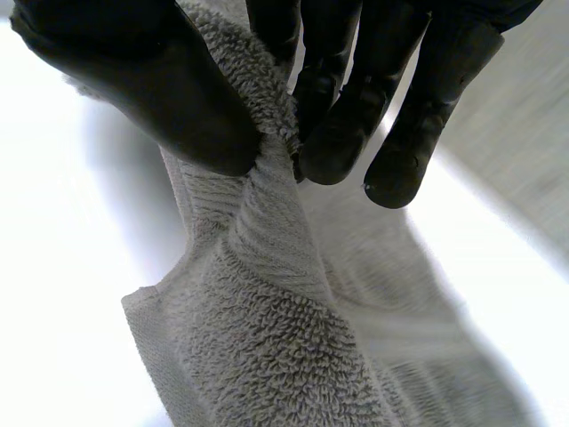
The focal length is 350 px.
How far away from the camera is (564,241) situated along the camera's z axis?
51.9 cm

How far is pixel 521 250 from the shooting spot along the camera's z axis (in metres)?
0.52

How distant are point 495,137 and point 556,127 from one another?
3.16 inches

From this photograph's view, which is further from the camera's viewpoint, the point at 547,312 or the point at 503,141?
the point at 503,141

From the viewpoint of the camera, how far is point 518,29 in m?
0.52

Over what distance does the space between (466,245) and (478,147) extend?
0.21 meters

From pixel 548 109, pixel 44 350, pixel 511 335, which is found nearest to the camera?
pixel 44 350

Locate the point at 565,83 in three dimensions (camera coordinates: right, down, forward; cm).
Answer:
(40.3, -18.0, 49.1)

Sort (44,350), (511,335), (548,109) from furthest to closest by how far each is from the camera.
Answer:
1. (548,109)
2. (511,335)
3. (44,350)

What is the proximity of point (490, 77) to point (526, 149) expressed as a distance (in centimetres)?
13.0

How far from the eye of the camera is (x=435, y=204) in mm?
519

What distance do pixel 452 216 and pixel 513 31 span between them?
0.989ft

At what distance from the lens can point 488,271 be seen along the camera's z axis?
1.464 ft

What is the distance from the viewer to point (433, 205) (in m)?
0.52

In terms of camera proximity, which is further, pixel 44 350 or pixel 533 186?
pixel 533 186

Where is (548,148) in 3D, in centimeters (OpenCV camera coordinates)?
(39.8, -9.3, 51.8)

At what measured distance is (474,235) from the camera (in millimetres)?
500

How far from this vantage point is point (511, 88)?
0.54 m

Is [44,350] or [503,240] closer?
[44,350]

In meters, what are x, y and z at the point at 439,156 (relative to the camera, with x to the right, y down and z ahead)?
(0.292, -0.101, 0.643)

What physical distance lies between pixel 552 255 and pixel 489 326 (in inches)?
10.26

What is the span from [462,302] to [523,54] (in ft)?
1.32

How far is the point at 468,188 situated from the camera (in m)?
0.61
